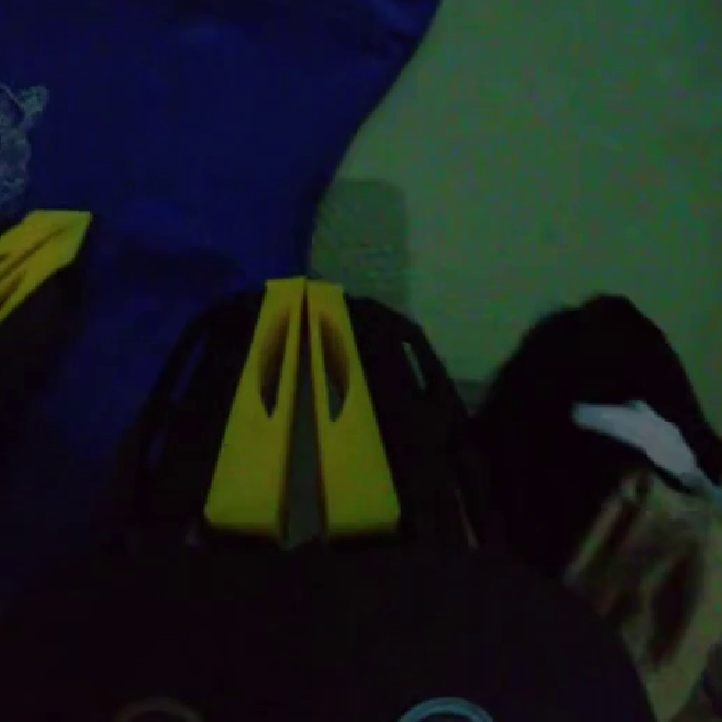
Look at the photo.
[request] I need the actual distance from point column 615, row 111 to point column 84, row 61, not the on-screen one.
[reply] 651 mm
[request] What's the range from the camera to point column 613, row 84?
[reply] 384 mm
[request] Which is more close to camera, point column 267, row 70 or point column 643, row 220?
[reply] Point column 267, row 70
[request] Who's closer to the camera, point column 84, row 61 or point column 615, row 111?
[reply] Point column 84, row 61
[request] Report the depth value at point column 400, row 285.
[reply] 380 mm
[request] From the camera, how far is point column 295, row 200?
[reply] 346 mm
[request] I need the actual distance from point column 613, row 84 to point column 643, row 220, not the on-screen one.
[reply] 188 mm
